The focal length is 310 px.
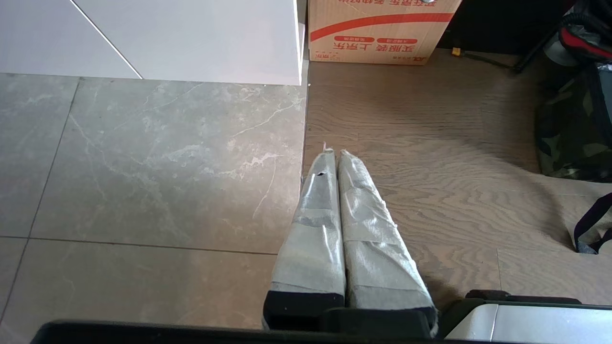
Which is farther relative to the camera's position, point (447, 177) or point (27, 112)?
point (27, 112)

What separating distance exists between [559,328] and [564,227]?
0.41 m

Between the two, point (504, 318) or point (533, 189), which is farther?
point (533, 189)

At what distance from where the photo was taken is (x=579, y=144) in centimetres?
63.0

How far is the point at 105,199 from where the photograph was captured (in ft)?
2.34

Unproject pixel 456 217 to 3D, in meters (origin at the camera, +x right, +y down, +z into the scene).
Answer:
(0.339, 0.089, 0.704)

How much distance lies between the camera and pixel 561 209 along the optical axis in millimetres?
705

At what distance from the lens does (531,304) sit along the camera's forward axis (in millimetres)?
406

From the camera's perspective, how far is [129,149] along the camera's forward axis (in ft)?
2.46

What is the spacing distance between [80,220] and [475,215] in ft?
2.94

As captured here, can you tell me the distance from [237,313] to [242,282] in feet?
0.20

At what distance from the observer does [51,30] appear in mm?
562

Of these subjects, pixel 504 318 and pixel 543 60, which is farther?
pixel 543 60

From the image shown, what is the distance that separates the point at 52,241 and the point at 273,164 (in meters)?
0.52

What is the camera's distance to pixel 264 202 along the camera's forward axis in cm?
71.2

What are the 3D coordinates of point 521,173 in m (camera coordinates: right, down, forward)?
(0.507, -0.011, 0.732)

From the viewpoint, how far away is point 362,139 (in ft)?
2.50

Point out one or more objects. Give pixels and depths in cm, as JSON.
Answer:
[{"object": "bag", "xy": [573, 138], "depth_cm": 64.0}]
